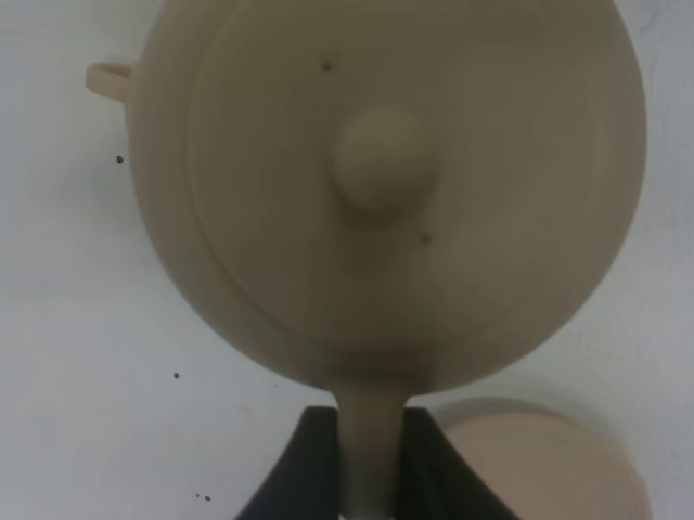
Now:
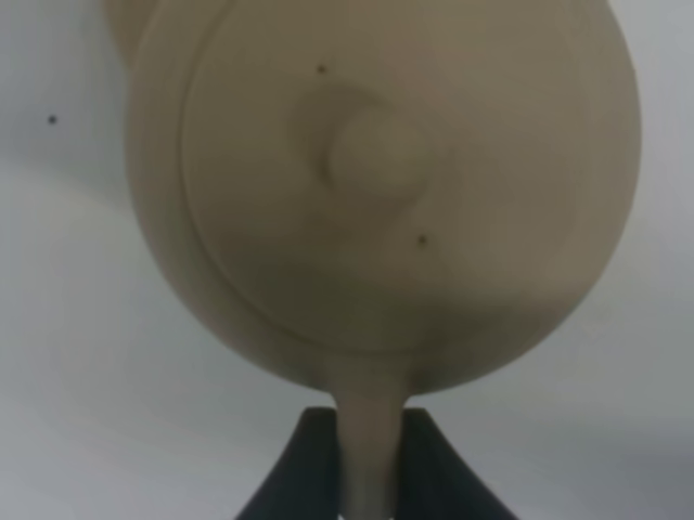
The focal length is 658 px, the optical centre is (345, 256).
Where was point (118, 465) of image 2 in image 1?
out of view
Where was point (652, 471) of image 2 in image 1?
out of view
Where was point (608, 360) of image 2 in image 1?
out of view
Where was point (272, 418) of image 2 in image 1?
out of view
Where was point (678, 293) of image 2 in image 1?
out of view
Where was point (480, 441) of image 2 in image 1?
out of view
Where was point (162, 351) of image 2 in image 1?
out of view
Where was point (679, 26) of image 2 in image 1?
out of view
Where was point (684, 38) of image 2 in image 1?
out of view
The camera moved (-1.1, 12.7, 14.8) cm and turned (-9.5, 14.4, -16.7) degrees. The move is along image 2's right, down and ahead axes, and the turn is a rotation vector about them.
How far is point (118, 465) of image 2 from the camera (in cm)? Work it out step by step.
In image 1: out of view, so can't triangulate
Estimated depth ≈ 27.6 cm
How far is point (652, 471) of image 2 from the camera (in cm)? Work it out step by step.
In image 1: out of view, so can't triangulate
Estimated depth ≈ 24.9 cm
